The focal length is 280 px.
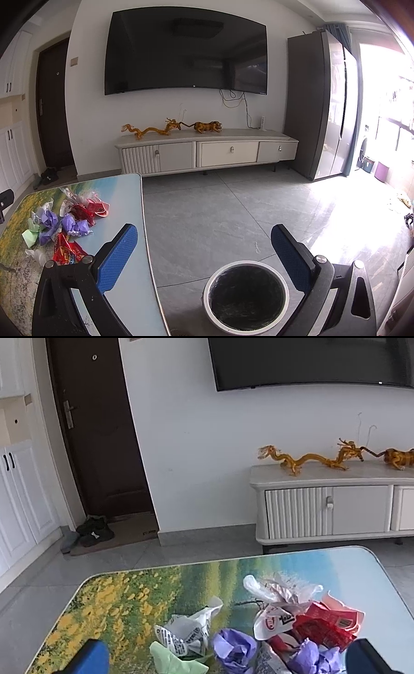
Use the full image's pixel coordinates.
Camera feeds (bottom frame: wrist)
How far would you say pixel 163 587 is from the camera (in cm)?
48.1

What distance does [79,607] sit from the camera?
472mm

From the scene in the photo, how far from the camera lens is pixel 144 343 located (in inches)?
51.33

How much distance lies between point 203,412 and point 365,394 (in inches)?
32.35

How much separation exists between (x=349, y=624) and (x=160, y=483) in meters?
1.381

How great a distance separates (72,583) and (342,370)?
1.836 meters

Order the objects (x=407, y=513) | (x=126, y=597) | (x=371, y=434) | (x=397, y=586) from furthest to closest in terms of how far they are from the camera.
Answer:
(x=371, y=434), (x=407, y=513), (x=397, y=586), (x=126, y=597)

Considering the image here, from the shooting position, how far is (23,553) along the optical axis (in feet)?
5.926

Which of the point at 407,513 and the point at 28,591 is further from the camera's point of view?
the point at 28,591

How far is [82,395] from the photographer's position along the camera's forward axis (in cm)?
208.8

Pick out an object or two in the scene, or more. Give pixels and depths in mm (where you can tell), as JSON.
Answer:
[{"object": "table", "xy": [121, 616], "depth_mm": 426}, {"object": "clear plastic bag", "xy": [278, 591]}, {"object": "white printed wrapper", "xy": [187, 632], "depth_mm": 317}]

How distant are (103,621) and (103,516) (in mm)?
1987

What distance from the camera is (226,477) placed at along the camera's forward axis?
4.840 ft

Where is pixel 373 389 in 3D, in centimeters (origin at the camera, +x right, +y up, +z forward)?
(80.1, 63.1, 115.7)

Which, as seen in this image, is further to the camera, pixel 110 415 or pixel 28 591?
pixel 110 415

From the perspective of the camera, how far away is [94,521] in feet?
6.980

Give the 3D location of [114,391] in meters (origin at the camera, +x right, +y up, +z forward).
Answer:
(-0.724, 0.918, 2.020)

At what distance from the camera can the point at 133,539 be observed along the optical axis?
188.0cm
